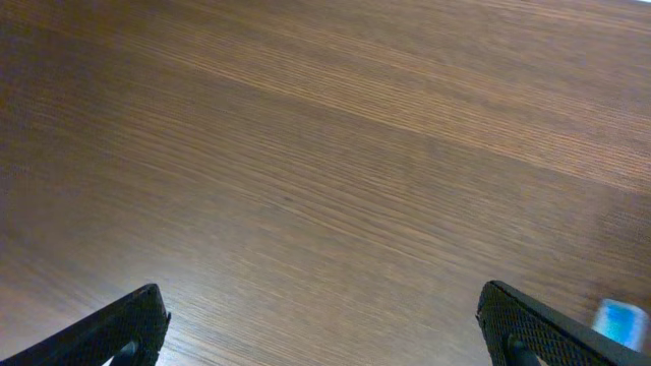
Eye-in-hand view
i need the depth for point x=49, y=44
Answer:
14.1 inches.
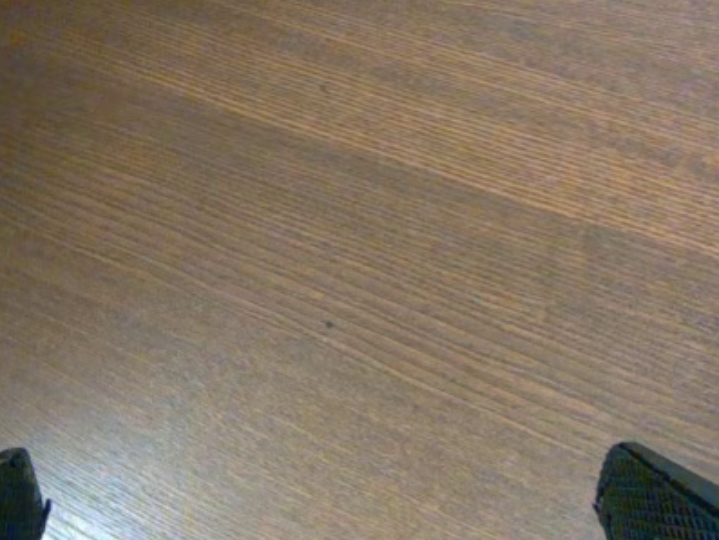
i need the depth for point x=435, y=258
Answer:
11.9 inches.
